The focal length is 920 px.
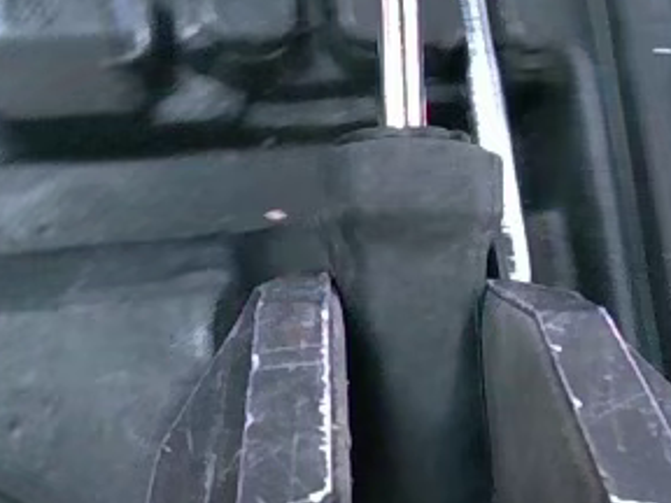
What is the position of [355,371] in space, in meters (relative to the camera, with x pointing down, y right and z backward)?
(0.012, 0.002, -0.092)

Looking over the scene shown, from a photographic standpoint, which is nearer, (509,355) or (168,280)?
(509,355)

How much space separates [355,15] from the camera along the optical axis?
4.81 inches

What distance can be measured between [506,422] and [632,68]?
0.06 meters

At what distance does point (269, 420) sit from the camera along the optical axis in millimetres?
67

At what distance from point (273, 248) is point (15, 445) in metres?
0.04

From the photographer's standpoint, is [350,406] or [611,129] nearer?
[350,406]

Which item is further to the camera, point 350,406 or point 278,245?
point 278,245

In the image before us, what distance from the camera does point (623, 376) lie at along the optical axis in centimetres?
7.2

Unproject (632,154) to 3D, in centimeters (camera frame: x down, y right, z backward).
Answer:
(-1.3, 4.0, -12.4)

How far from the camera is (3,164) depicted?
0.384 ft

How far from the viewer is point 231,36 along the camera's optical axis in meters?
0.12

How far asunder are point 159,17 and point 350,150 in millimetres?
42

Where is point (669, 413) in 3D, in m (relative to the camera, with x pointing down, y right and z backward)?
(0.012, 0.025, -0.068)

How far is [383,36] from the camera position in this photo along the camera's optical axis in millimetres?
116

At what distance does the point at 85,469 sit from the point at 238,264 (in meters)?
0.03

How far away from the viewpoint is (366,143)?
3.60 inches

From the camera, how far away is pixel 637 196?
12.3 cm

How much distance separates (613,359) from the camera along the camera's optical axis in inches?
2.90
